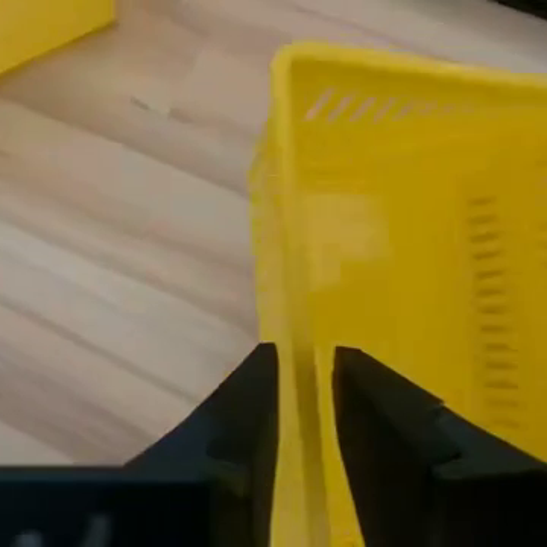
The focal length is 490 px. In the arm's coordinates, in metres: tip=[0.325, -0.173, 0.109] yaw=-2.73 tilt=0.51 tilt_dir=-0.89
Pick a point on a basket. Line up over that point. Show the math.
Basket: at (438, 245)
Where the gripper would land: (312, 360)
Gap right in the picture ≈ 0.045 m
Gap up in the picture ≈ 0.043 m
Picture right, in the arm's axes = (cos(yaw), sin(yaw)) = (cos(-2.73), sin(-2.73)) = (-0.916, -0.400)
Picture up, in the arm's axes = (-sin(yaw), cos(yaw)) = (0.400, -0.916)
Move = gap right × picture right + gap up × picture up = 0.045 × (-0.916, -0.400) + 0.043 × (0.400, -0.916) = (-0.024, -0.057) m
Target = tip + move = (0.325, -0.173) + (-0.024, -0.057) = (0.301, -0.230) m
Length of the move = √((-0.024)² + (-0.057)²) = 0.062 m
Lined up before moving (within 0.02 m)? 0.062 ≥ 0.02, so no
